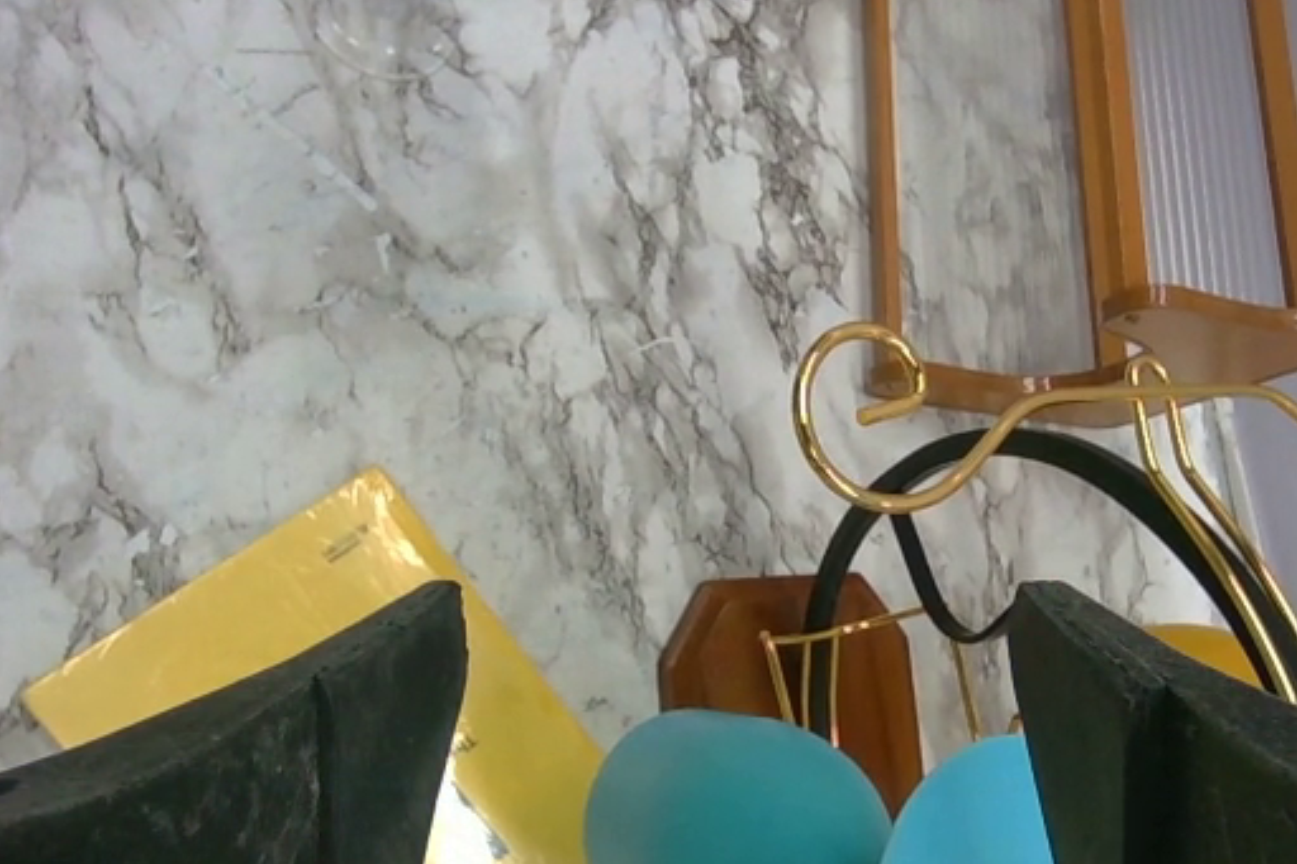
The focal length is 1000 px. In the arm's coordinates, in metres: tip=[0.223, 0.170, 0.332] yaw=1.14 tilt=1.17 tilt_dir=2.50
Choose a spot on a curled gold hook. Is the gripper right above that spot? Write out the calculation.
Curled gold hook: at (1138, 391)
Going straight down, the gripper lands at: (417, 680)
Offset right in the picture ~ 0.160 m
Offset up in the picture ~ 0.077 m
Picture right, in the arm's axes = (cos(yaw), sin(yaw)) = (cos(1.14), sin(1.14)) = (0.418, 0.909)
Picture up, in the arm's axes = (-sin(yaw), cos(yaw)) = (-0.909, 0.418)
Move = offset right * picture right + offset up * picture up = 0.160 * (0.418, 0.909) + 0.077 * (-0.909, 0.418) = (-0.003, 0.178) m
Target = tip + move = (0.223, 0.170) + (-0.003, 0.178) = (0.220, 0.348) m
Distance to move = sqrt((-0.003)**2 + 0.178**2) = 0.178 m
Lined up (within 0.02 m)? 0.178 >= 0.02, so no
